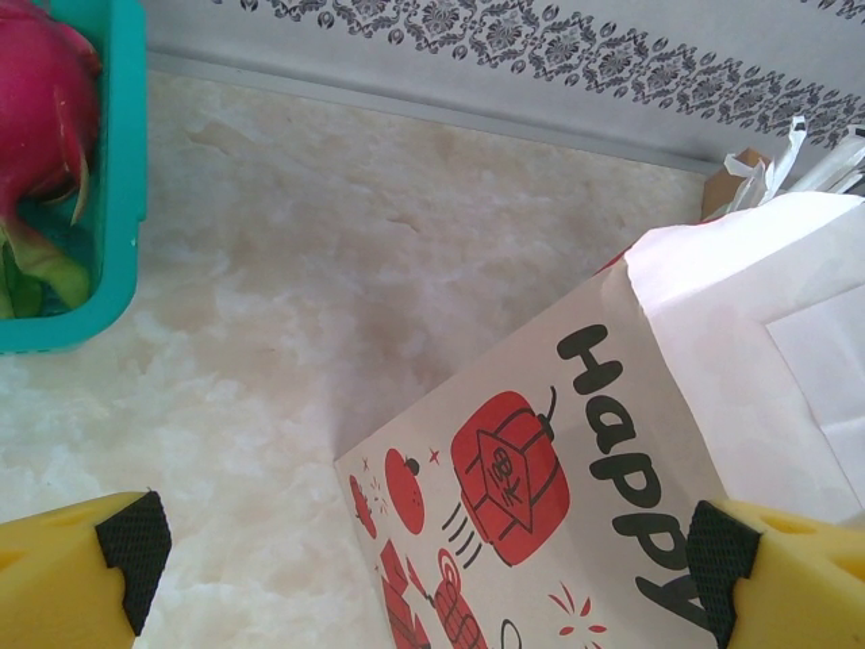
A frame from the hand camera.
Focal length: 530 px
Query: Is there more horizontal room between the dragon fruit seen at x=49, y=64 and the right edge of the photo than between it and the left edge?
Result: yes
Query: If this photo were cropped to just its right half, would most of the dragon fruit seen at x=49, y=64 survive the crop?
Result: no
